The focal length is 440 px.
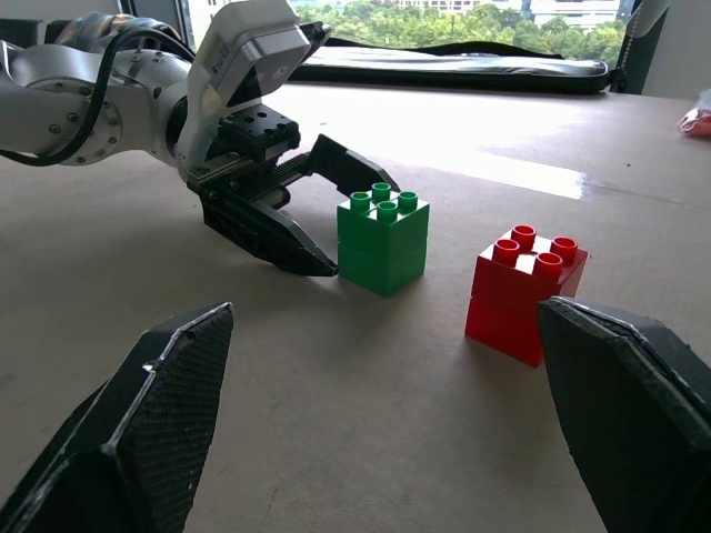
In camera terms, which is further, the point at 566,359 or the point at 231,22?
the point at 231,22

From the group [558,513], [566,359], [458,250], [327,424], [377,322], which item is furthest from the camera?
[458,250]

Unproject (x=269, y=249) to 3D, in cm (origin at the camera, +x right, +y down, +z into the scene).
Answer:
(-3.9, -0.8, 22.8)

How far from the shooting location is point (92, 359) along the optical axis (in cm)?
17.8

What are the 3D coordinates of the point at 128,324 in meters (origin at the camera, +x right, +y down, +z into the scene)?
(-0.097, 0.027, 0.197)

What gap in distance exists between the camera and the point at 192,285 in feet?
0.73

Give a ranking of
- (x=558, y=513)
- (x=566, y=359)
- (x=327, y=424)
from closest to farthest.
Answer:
(x=566, y=359) → (x=558, y=513) → (x=327, y=424)

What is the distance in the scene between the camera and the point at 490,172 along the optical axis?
0.34 metres

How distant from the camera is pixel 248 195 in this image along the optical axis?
0.26 metres

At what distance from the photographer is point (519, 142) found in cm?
40.7

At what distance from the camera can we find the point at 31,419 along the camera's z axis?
154mm

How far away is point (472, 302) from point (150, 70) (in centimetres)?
22.9

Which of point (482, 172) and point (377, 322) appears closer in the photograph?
point (377, 322)

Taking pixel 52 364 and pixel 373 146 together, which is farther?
pixel 373 146

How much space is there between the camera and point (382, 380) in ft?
0.55

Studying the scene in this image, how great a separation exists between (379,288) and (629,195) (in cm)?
21.5

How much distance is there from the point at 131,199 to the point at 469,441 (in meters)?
0.27

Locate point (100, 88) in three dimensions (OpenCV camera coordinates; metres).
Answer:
(-0.134, -0.097, 0.242)

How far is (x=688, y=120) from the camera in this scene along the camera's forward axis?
0.42 m

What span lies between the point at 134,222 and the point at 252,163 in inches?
3.54

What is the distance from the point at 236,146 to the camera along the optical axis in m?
0.24

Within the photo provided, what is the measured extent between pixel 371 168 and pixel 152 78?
0.14 m

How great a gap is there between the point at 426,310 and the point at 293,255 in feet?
0.23
